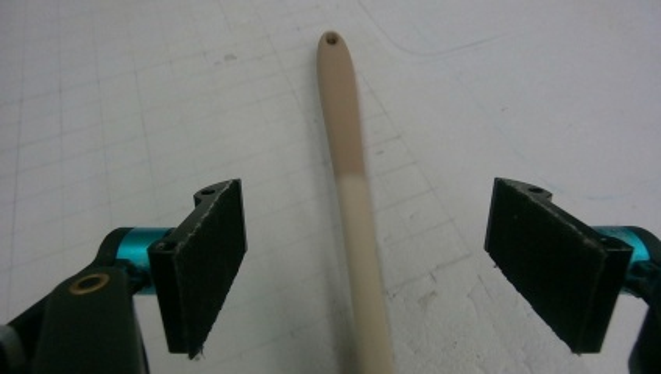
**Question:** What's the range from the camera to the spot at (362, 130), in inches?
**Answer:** Approximately 8 inches.

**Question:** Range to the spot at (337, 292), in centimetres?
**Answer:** The depth is 16 centimetres.

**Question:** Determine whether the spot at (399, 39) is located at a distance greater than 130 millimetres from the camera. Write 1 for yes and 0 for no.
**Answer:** 1

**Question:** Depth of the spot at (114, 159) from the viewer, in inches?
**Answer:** Estimated at 8 inches.

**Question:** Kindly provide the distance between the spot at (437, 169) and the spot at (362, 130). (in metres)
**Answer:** About 0.05 metres, straight-line.

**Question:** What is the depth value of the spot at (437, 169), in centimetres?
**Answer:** Estimated at 19 centimetres.

